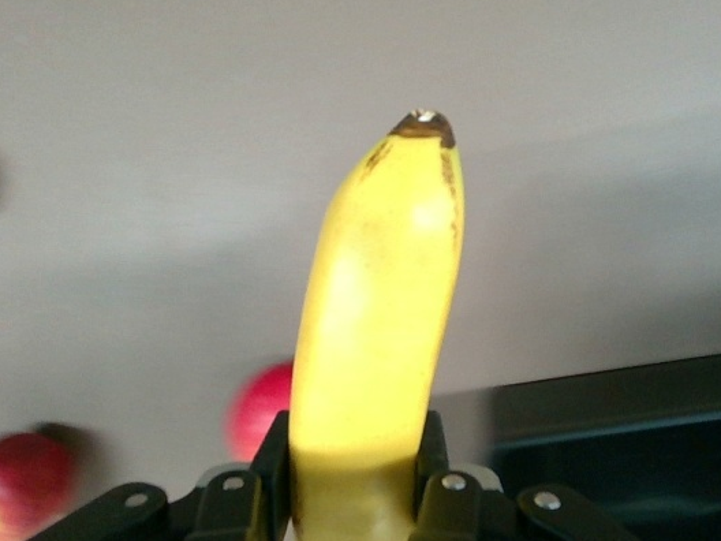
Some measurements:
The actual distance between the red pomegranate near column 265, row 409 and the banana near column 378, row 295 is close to 201 mm.
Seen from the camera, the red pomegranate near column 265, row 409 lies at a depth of 303 mm.
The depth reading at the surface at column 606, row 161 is 317 mm.
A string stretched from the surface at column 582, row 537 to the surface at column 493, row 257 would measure 250 mm.
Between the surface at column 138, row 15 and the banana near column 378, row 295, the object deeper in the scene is the surface at column 138, row 15.
